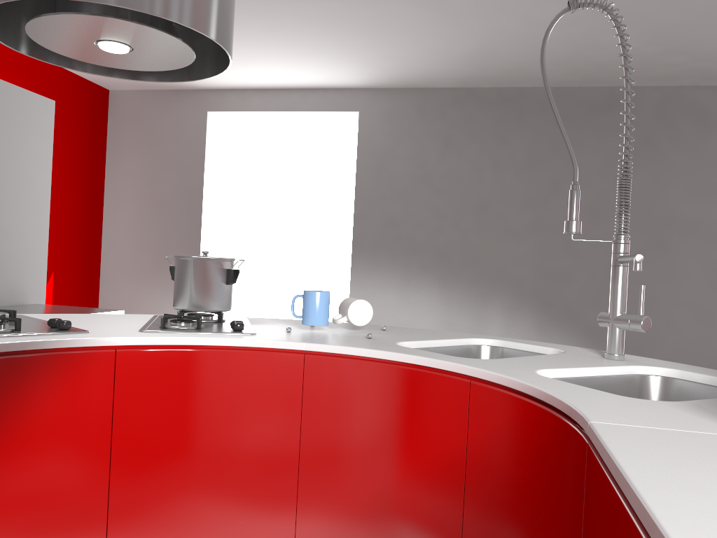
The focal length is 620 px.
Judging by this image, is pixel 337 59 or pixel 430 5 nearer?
pixel 430 5

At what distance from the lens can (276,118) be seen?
227 inches

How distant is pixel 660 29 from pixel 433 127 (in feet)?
6.22

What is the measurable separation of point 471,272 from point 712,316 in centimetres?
185

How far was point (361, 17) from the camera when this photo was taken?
3.81 meters

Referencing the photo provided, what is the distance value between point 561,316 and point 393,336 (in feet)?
11.5

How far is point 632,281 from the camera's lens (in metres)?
4.87

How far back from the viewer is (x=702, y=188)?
4.77m

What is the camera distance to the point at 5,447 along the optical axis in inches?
52.1

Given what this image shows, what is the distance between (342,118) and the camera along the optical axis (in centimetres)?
559

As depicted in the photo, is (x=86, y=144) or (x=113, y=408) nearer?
(x=113, y=408)

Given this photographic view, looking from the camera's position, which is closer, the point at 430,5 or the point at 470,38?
the point at 430,5

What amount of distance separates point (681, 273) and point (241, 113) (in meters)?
3.92

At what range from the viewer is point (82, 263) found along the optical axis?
5.57m

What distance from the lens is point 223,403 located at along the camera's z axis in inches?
62.0

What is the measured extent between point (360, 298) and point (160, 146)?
232 cm

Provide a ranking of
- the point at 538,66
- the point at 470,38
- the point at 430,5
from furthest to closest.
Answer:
1. the point at 538,66
2. the point at 470,38
3. the point at 430,5

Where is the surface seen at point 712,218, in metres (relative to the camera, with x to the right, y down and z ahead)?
(2.71, -0.38, 4.76)

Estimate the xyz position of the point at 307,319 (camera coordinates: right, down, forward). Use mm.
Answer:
(-150, 146, 1808)

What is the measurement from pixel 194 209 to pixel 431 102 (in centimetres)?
231

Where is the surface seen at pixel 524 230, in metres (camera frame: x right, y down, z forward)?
(1.35, -0.31, 5.04)

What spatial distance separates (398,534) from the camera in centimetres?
145

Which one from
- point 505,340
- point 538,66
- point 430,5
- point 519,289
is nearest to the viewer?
point 505,340
